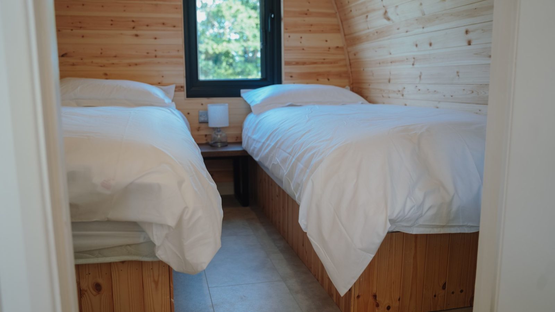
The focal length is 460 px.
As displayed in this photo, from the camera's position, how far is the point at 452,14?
237 centimetres

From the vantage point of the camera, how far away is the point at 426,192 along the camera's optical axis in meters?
1.53

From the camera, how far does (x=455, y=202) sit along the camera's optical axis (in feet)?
5.08

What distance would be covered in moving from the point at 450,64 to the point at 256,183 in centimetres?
158

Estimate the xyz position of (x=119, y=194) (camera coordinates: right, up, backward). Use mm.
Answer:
(-453, -111, -1314)

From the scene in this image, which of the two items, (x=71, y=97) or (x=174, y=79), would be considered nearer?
(x=71, y=97)

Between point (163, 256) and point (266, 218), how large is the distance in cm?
169

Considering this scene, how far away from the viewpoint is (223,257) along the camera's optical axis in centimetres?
235

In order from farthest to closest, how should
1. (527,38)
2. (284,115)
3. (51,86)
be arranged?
(284,115), (527,38), (51,86)

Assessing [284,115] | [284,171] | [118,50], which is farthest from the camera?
[118,50]

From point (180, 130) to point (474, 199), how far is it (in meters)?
1.23

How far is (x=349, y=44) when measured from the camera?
3.63 meters

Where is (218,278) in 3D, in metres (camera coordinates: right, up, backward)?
(-0.27, -0.56, -2.09)

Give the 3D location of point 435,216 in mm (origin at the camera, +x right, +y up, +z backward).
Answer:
(532, -205, -1544)

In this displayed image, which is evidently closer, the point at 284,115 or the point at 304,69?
the point at 284,115

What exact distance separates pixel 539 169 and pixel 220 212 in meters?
0.90

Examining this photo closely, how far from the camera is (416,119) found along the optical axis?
1971 millimetres

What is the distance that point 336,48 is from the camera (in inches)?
147

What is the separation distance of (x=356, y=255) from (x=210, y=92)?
7.69 ft

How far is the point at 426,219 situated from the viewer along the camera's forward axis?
1.54 meters

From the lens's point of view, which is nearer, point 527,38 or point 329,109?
point 527,38

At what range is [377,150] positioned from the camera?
1.59m

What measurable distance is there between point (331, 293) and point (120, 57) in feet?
7.78
